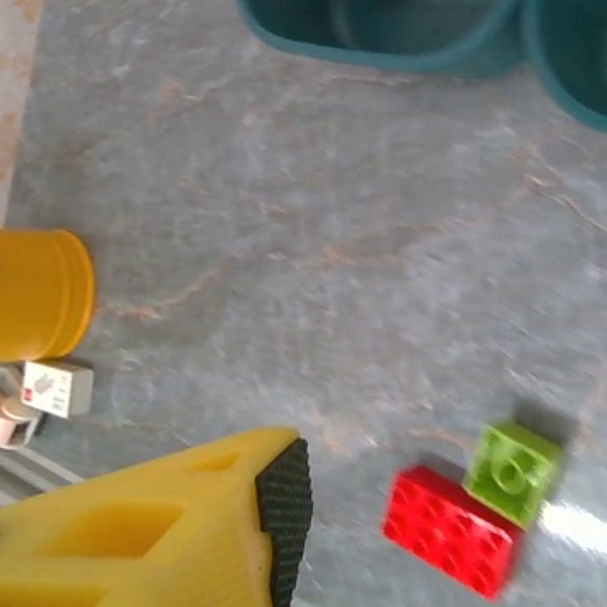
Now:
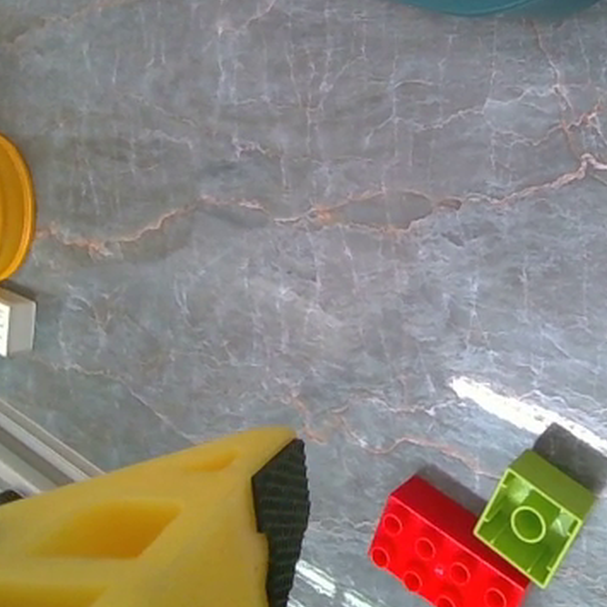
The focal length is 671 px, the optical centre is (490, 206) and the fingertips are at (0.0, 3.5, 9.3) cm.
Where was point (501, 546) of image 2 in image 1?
[490, 499]
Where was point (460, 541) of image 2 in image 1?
[457, 505]
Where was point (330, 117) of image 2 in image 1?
[335, 176]
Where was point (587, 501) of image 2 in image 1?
[557, 455]
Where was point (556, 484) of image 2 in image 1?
[531, 442]
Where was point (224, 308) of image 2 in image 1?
[255, 346]
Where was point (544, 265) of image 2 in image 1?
[506, 266]
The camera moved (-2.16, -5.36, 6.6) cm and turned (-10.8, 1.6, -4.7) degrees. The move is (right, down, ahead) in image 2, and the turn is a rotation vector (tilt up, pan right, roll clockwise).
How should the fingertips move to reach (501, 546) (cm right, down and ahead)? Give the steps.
Match in image 1: (490, 499)
Lens distortion: small
With the camera's turn undone = (490, 499) rotated by (10.8, -1.6, 4.7) degrees = (454, 357)
Shift in y = 357 - 546 = -189 px
Pixels from centre = 357 - 206 = 151 px
Depth = (focal length * move down - pixels from centre * move ahead) / shift = (671 * (-5.36) - 151 * 6.6) / (-189) = (-3596.56 - 996.6) / (-189) = -4593.16 / (-189) = 24.3 cm
Right of the camera = (x - centre x) * depth / focal length = (501 - 490) * 24.3 / 671 = 0.4 cm
Down from the camera = (y - centre y) * depth / focal length = (546 - 206) * 24.3 / 671 = 12.3 cm
Offset = (right, down, depth) - fingertips = (0.4, 12.3, 24.3) - (0.0, 3.5, 9.3) = (0.4, 8.8, 15.0) cm
Between the fingers? no
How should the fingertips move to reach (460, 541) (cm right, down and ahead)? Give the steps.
Match in image 1: (457, 505)
Lens distortion: small
With the camera's turn undone = (457, 505) rotated by (10.8, -1.6, 4.7) degrees = (423, 360)
Shift in y = 360 - 541 = -181 px
Pixels from centre = 360 - 206 = 154 px
Depth = (focal length * move down - pixels from centre * move ahead) / shift = (671 * (-5.36) - 154 * 6.6) / (-181) = (-3596.56 - 1016.4) / (-181) = -4612.96 / (-181) = 25.5 cm
Right of the camera: about -1.2 cm
Down from the camera: about 12.9 cm
Offset = (right, down, depth) - fingertips = (-1.2, 12.9, 25.5) - (0.0, 3.5, 9.3) = (-1.2, 9.4, 16.2) cm
Between the fingers? no
